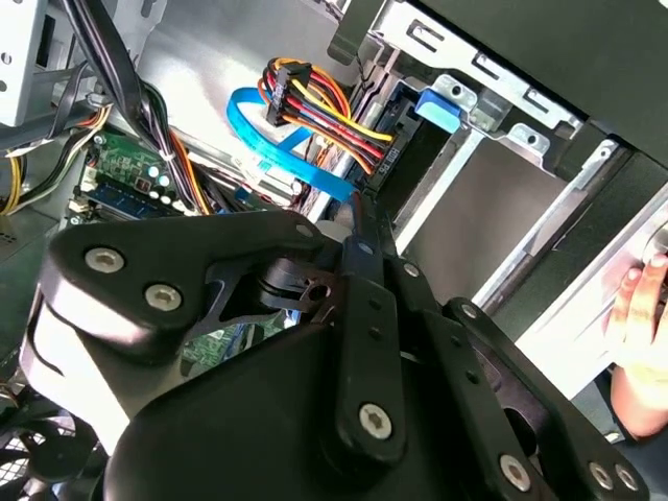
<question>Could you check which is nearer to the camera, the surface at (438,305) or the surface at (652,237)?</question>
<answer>surface at (438,305)</answer>
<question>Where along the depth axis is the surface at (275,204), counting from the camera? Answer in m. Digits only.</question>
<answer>0.280</answer>
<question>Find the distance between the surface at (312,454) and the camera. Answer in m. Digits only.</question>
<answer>0.064</answer>
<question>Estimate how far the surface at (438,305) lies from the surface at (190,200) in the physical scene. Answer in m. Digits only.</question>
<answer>0.198</answer>
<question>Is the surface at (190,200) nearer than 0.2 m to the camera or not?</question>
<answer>Nope.</answer>
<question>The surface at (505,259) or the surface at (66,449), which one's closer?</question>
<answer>surface at (505,259)</answer>
